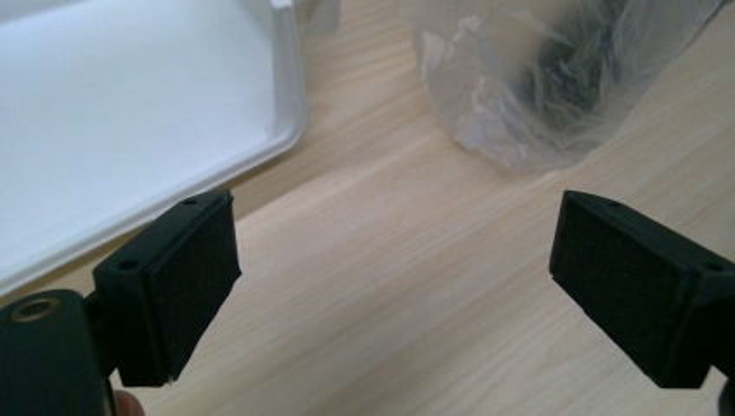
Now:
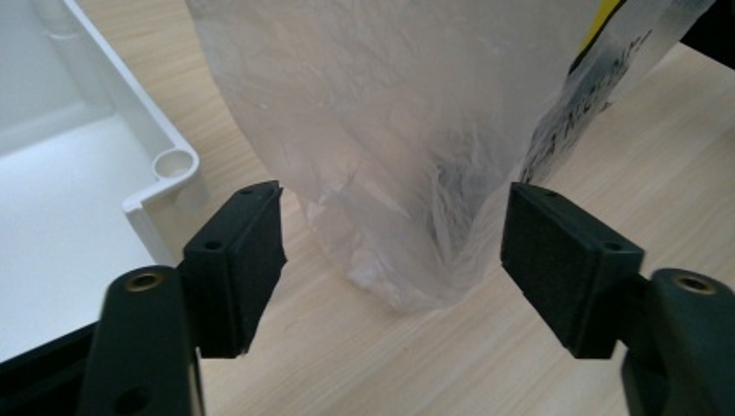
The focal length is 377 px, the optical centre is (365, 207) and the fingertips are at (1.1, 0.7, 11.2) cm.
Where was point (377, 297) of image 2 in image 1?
[483, 160]
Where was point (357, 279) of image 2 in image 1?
[465, 142]
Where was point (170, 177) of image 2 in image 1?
out of view
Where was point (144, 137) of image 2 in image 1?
out of view
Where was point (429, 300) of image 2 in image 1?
[545, 162]
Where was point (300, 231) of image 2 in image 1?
[412, 88]
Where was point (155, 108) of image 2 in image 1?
out of view
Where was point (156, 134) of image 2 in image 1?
out of view
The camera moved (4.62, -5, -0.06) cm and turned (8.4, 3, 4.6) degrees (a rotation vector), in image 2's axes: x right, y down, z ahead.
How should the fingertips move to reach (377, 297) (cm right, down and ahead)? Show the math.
Same point in image 1: (483, 160)
Lens distortion: small
Corrected for the turn = (483, 160) rotated by (-8.4, -3, -4.6) degrees = (459, 207)
Shift in y = 207 − 297 = -90 px
Pixels from centre = 207 − 207 = 0 px
Depth = (focal length × move down − pixels from centre × move ahead) ÷ shift = (377 × (-5) − 0 × (-0.06)) ÷ (-90) = (-1885 − 0) ÷ (-90) = -1885 ÷ (-90) = 20.9 cm
Right of the camera = (x − centre x) × depth ÷ focal length = (377 − 365) × 20.9 ÷ 377 = 0.7 cm
Down from the camera = (y − centre y) × depth ÷ focal length = (297 − 207) × 20.9 ÷ 377 = 5.0 cm
From the fingertips = (right, down, depth) − fingertips = (0.7, 5.0, 20.9) − (1.1, 0.7, 11.2) = (-0.4, 4.3, 9.7) cm
Would the fingertips close on that exact spot? no
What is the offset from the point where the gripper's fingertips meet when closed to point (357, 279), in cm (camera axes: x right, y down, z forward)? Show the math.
Same point in image 1: (465, 142)
Lens distortion: small
Corrected for the turn = (465, 142) rotated by (-8.4, -3, -4.6) degrees = (440, 192)
Shift in y = 192 − 279 = -87 px
Pixels from centre = 192 − 207 = -15 px
Depth = (focal length × move down − pixels from centre × move ahead) ÷ shift = (377 × (-5) − (-15) × (-0.06)) ÷ (-87) = (-1885 − 0.9) ÷ (-87) = -1885.9 ÷ (-87) = 21.7 cm
Right of the camera = (x − centre x) × depth ÷ focal length = (357 − 365) × 21.7 ÷ 377 = -0.5 cm
Down from the camera = (y − centre y) × depth ÷ focal length = (279 − 207) × 21.7 ÷ 377 = 4.1 cm
From the fingertips = (right, down, depth) − fingertips = (-0.5, 4.1, 21.7) − (1.1, 0.7, 11.2) = (-1.6, 3.4, 10.5) cm
Would the fingertips close on that exact spot? no
